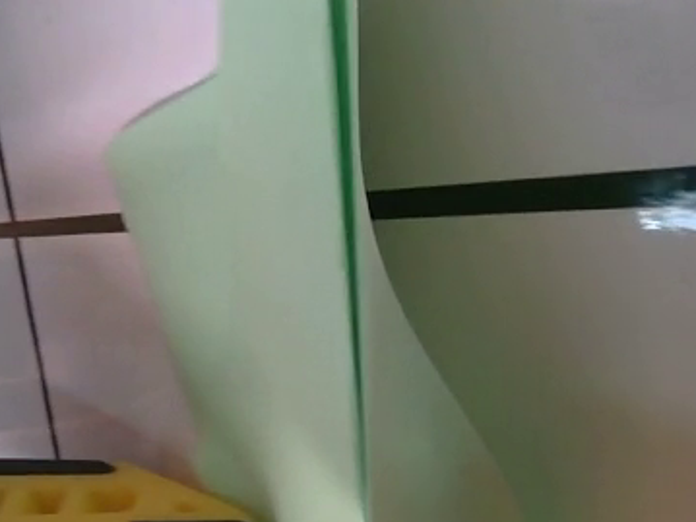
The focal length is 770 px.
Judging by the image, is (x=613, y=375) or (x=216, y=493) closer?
(x=613, y=375)

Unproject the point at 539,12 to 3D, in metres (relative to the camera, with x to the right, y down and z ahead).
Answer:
(0.022, -0.028, 0.088)

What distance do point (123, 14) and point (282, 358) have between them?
0.071m

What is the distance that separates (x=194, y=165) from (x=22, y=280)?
8.5cm

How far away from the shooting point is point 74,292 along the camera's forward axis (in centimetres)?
17.8

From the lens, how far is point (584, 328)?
9.0cm

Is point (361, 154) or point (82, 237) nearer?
point (361, 154)

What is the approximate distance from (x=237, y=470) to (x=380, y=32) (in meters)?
0.083

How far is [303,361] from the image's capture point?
119 millimetres

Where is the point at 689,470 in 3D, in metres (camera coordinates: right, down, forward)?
(0.038, 0.023, 0.082)

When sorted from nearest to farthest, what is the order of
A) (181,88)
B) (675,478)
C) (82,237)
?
(675,478)
(181,88)
(82,237)

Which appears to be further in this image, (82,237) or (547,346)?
(82,237)

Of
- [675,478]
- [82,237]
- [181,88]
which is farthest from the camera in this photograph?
[82,237]

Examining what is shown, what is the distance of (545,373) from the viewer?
0.308 feet

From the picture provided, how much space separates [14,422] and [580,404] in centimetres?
17.9

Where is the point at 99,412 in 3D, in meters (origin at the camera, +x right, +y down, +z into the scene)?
(-0.058, 0.036, 0.179)

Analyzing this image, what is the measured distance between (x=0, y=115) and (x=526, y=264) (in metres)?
0.146

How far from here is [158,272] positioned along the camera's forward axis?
0.151 meters

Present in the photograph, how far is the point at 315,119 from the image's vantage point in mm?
105

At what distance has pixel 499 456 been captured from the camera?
10.1 centimetres

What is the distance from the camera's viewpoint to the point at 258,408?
13.2cm

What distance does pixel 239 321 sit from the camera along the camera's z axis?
0.434ft

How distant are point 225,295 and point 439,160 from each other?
5.2 centimetres
